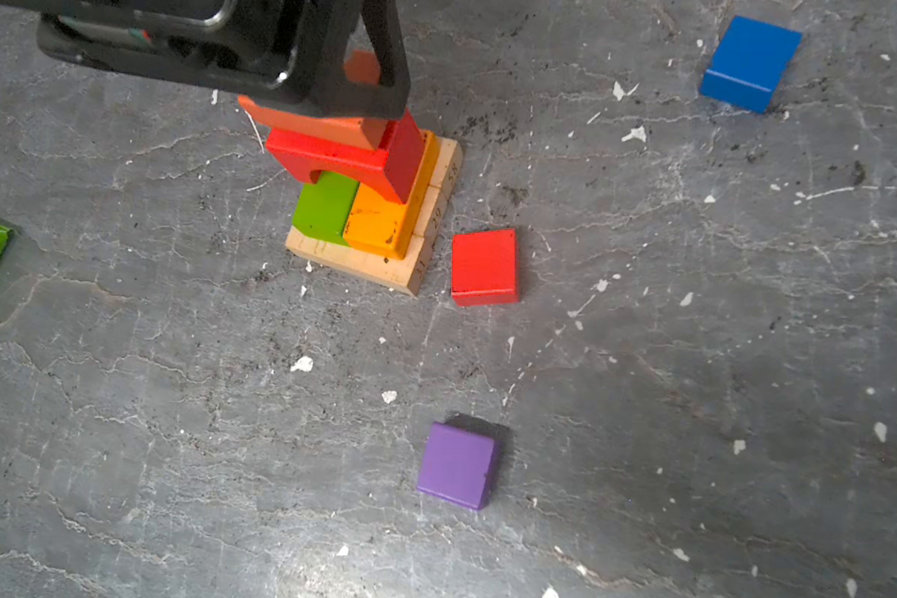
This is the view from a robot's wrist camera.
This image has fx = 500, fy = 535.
the blue cube at (754, 51) physical width - 3.0cm
the red cube at (483, 252) physical width - 3.0cm
the purple cube at (457, 460) real width - 3.0cm
camera-to-red cube at (483, 252) distance - 23.3cm
